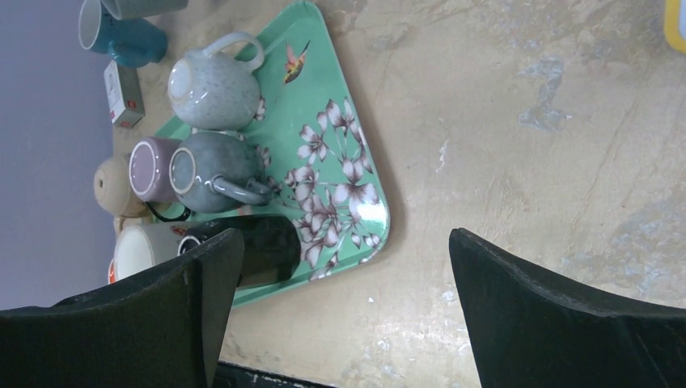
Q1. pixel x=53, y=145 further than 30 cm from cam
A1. yes

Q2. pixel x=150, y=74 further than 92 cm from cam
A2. no

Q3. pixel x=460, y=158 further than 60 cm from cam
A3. no

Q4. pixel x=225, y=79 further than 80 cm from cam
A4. no

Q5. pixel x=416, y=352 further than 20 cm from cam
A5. yes

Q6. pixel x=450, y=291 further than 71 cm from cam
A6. no

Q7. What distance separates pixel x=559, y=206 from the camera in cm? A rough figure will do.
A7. 27 cm

